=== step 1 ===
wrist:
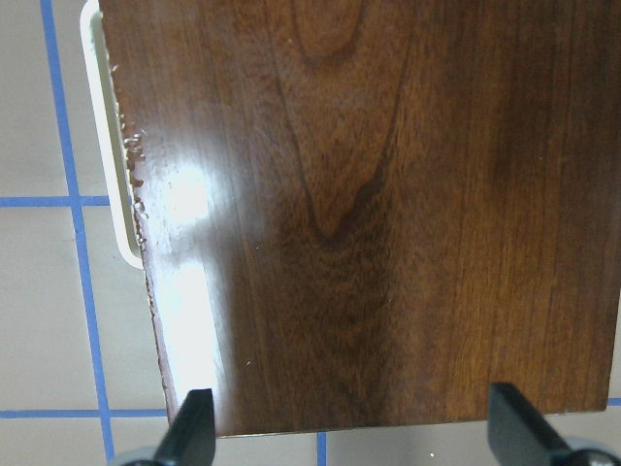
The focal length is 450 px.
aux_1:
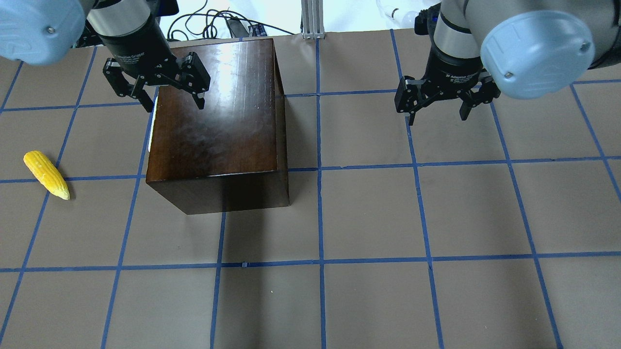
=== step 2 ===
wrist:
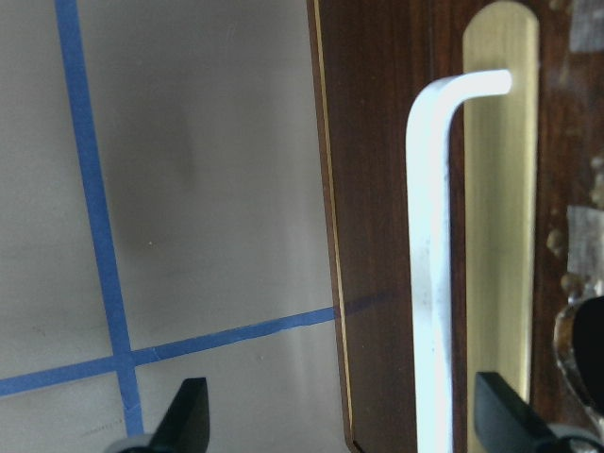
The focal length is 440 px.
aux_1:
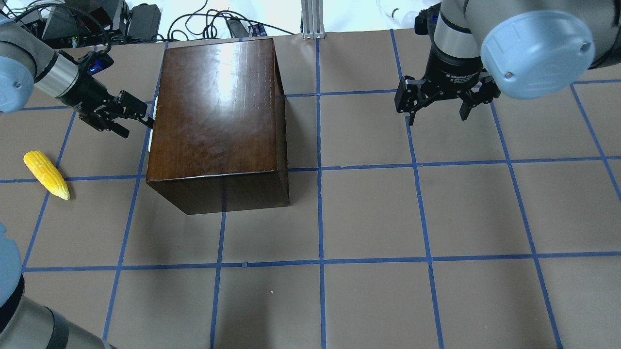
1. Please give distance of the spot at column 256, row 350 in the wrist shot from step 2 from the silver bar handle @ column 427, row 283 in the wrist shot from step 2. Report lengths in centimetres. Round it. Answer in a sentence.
From the spot at column 256, row 350 in the wrist shot from step 2 to the silver bar handle @ column 427, row 283 in the wrist shot from step 2 it is 18 cm.
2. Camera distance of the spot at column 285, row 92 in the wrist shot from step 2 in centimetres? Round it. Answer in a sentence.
By my estimate, the spot at column 285, row 92 in the wrist shot from step 2 is 27 cm from the camera.
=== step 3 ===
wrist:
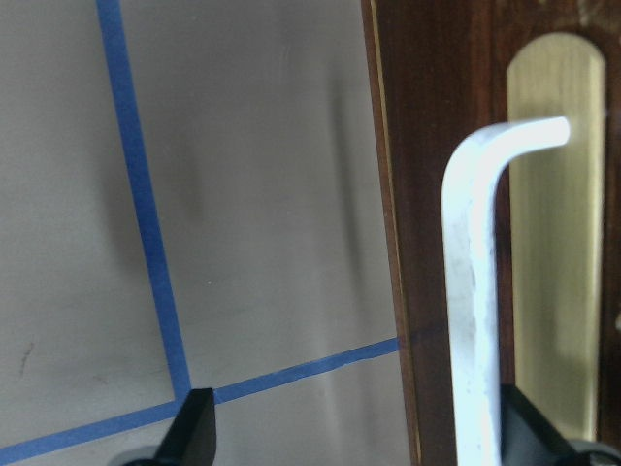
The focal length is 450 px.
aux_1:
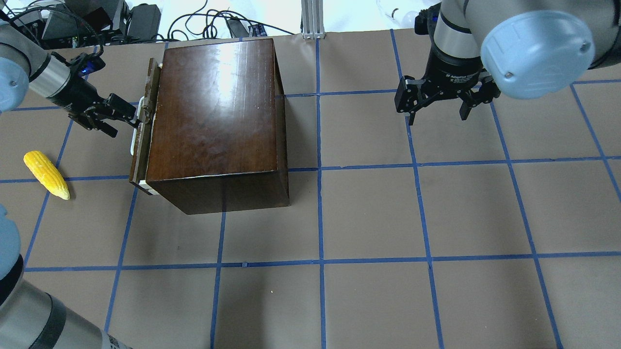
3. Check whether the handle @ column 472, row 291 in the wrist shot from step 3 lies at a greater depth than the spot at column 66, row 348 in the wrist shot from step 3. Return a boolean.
false
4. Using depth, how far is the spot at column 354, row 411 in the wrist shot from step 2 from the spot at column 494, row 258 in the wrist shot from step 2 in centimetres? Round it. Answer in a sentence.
Measured point to point, the spot at column 354, row 411 in the wrist shot from step 2 and the spot at column 494, row 258 in the wrist shot from step 2 are 20 cm apart.
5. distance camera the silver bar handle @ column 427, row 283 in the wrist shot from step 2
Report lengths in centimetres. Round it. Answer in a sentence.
The distance from the camera to the silver bar handle @ column 427, row 283 in the wrist shot from step 2 comes out to 15 cm.
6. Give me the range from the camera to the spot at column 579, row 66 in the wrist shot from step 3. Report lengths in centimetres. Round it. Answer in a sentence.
The distance from the camera to the spot at column 579, row 66 in the wrist shot from step 3 comes out to 13 cm.
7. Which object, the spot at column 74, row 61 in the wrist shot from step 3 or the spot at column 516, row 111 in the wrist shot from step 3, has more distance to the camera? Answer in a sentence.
For the spot at column 74, row 61 in the wrist shot from step 3 versus the spot at column 516, row 111 in the wrist shot from step 3, the deeper object is the spot at column 74, row 61 in the wrist shot from step 3.
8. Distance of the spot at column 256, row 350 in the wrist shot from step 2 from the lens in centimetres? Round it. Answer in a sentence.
Relative to the camera, the spot at column 256, row 350 in the wrist shot from step 2 sits at a depth of 30 cm.
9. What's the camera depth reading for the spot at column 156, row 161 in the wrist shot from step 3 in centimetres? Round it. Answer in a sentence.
The camera is separated from the spot at column 156, row 161 in the wrist shot from step 3 by 23 cm.
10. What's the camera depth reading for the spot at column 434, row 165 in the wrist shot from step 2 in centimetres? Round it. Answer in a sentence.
Measured from the camera, the spot at column 434, row 165 in the wrist shot from step 2 is 13 cm away.
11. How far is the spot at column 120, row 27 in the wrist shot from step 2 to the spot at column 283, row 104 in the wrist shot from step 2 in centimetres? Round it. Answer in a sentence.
The distance of the spot at column 120, row 27 in the wrist shot from step 2 from the spot at column 283, row 104 in the wrist shot from step 2 is about 10 cm.
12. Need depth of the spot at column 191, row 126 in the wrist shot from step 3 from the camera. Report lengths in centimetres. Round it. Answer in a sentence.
Measured from the camera, the spot at column 191, row 126 in the wrist shot from step 3 is 24 cm away.
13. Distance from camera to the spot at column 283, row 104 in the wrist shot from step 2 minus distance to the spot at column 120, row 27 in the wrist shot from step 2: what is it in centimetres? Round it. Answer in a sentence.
The depth offset of the spot at column 283, row 104 in the wrist shot from step 2 relative to the spot at column 120, row 27 in the wrist shot from step 2 is 4 cm.
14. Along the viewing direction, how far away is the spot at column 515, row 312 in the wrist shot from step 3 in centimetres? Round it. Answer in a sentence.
The depth at the spot at column 515, row 312 in the wrist shot from step 3 is 16 cm.
